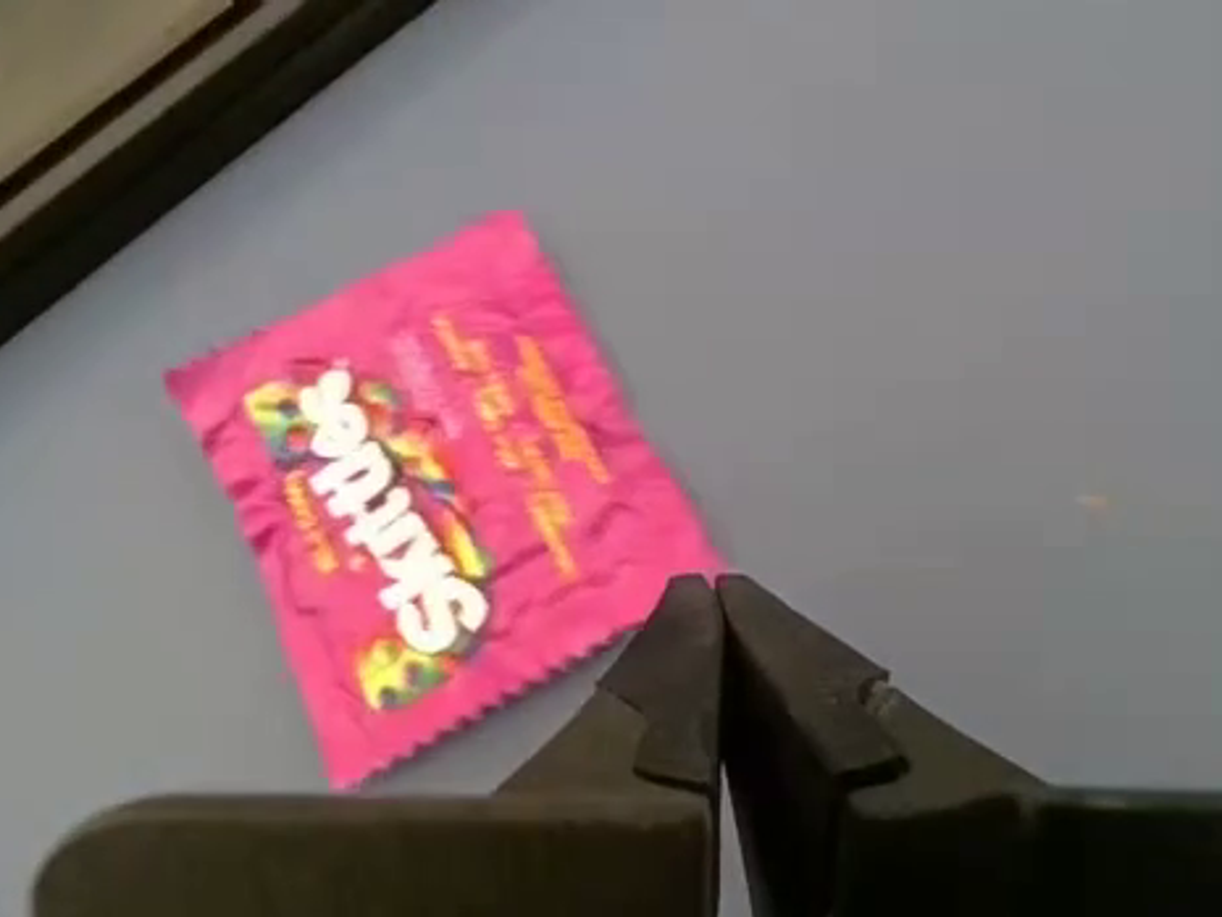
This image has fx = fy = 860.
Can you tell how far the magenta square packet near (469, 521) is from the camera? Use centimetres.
about 14.7 centimetres
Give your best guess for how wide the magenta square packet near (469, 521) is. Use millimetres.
about 71 millimetres
